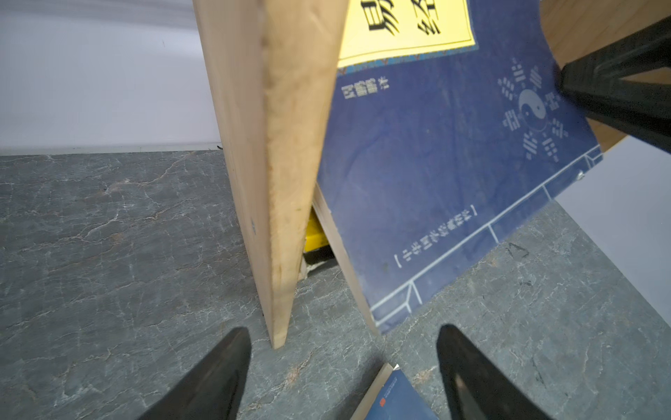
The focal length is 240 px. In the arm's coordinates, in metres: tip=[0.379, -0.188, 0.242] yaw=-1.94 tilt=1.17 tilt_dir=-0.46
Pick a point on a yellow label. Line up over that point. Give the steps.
Yellow label: pixel (390, 28)
Where the gripper would land: (294, 392)
Gap right in the image ≈ 0.006 m
Gap up in the image ≈ 0.095 m
Image right, in the arm's axes = (cos(yaw), sin(yaw)) = (cos(-1.94), sin(-1.94)) = (-0.361, -0.933)
Image up, in the arm's axes = (-sin(yaw), cos(yaw)) = (0.933, -0.361)
Move = gap right × image right + gap up × image up = 0.006 × (-0.361, -0.933) + 0.095 × (0.933, -0.361) = (0.086, -0.040) m
Goal = tip + move = (0.379, -0.188) + (0.086, -0.040) = (0.465, -0.228) m
Distance to move = √(0.086² + (-0.040)²) = 0.095 m
Lined up to begin with (within 0.02 m)? 0.095 ≥ 0.02, so no
